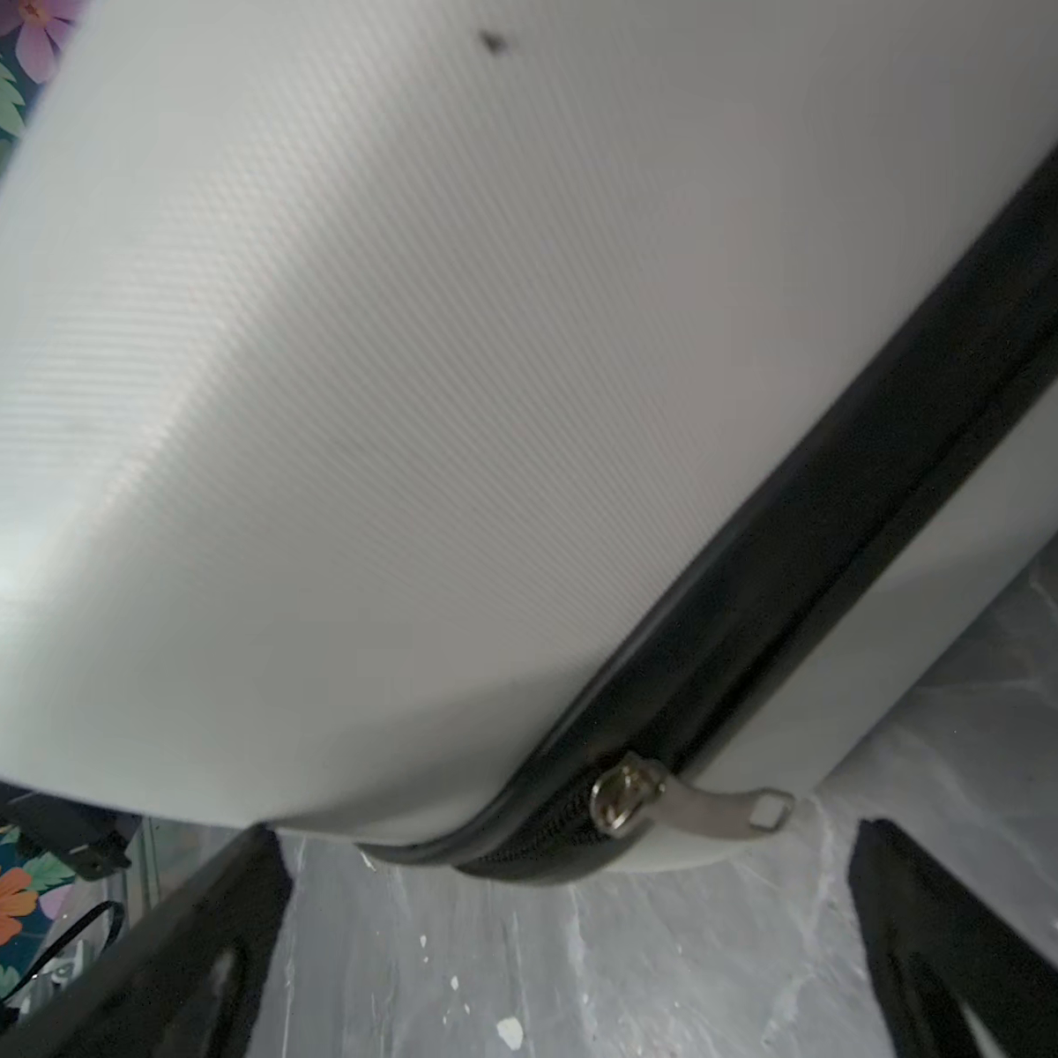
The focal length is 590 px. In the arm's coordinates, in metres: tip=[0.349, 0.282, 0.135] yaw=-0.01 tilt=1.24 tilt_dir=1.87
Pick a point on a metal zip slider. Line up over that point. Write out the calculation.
Metal zip slider: pixel (641, 791)
Going straight down, the gripper lands at: (840, 908)
Gap right in the picture ~ 0.007 m (measured parallel to the ground, though from here the point appears left of the landing spot)
Gap up in the picture ~ 0.010 m
Picture right, in the arm's axes = (cos(yaw), sin(yaw)) = (cos(-0.01), sin(-0.01)) = (1.000, -0.010)
Picture up, in the arm's axes = (-sin(yaw), cos(yaw)) = (0.010, 1.000)
Move = gap right * picture right + gap up * picture up = 0.007 * (1.000, -0.010) + 0.010 * (0.010, 1.000) = (0.007, 0.010) m
New position = tip + move = (0.349, 0.282) + (0.007, 0.010) = (0.356, 0.292) m
Distance to move = sqrt(0.007**2 + 0.010**2) = 0.012 m
Lined up already (within 0.02 m)? 0.012 < 0.02, so yes
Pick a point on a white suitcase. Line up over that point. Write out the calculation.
White suitcase: pixel (517, 383)
Going straight down, the gripper lands at: (840, 908)
Gap right in the picture ~ 0.039 m (measured parallel to the ground, though from here the point appears left of the landing spot)
Gap up in the picture ~ 0.030 m
Picture right, in the arm's axes = (cos(yaw), sin(yaw)) = (cos(-0.01), sin(-0.01)) = (1.000, -0.010)
Picture up, in the arm's axes = (-sin(yaw), cos(yaw)) = (0.010, 1.000)
Move = gap right * picture right + gap up * picture up = 0.039 * (1.000, -0.010) + 0.030 * (0.010, 1.000) = (0.039, 0.030) m
New position = tip + move = (0.349, 0.282) + (0.039, 0.030) = (0.388, 0.312) m
Distance to move = sqrt(0.039**2 + 0.030**2) = 0.049 m
Lined up already (within 0.02 m)? 0.049 >= 0.02, so no
